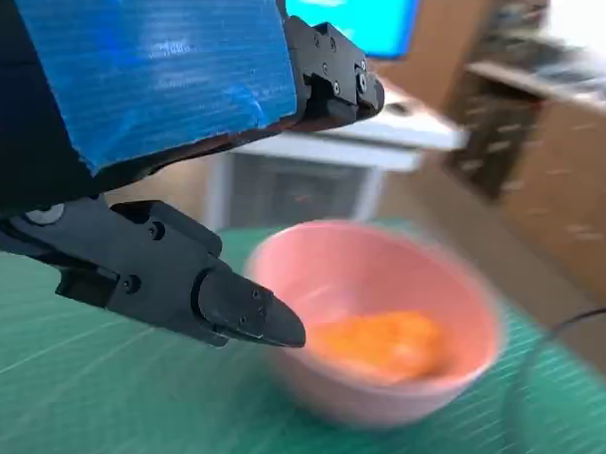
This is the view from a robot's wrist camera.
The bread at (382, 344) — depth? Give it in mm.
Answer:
Around 296mm.
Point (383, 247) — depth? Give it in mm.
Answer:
Around 370mm.
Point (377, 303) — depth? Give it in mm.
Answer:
Around 365mm.
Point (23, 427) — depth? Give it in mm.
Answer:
Around 252mm.
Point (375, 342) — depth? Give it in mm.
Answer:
Around 297mm.
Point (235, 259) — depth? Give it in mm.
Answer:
Around 459mm.
